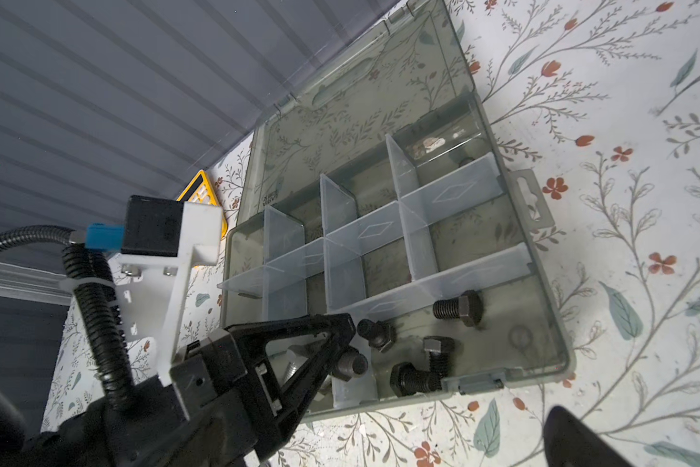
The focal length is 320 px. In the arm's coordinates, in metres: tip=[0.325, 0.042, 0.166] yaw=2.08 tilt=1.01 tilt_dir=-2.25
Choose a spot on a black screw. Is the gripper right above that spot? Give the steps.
Black screw: at (352, 362)
Where the gripper would land: (501, 409)
Gap right in the picture ≈ -0.080 m
Gap up in the picture ≈ 0.027 m
Picture right, in the arm's axes = (cos(yaw), sin(yaw)) = (cos(2.08), sin(2.08)) = (-0.487, 0.873)
Picture up, in the arm's axes = (-sin(yaw), cos(yaw)) = (-0.873, -0.487)
Move = gap right · picture right + gap up · picture up = -0.080 · (-0.487, 0.873) + 0.027 · (-0.873, -0.487) = (0.015, -0.083) m
Target = tip + move = (0.325, 0.042) + (0.015, -0.083) = (0.340, -0.041) m
Length of the move = √(0.015² + (-0.083)²) = 0.084 m
Lined up (within 0.02 m)? 0.084 ≥ 0.02, so no
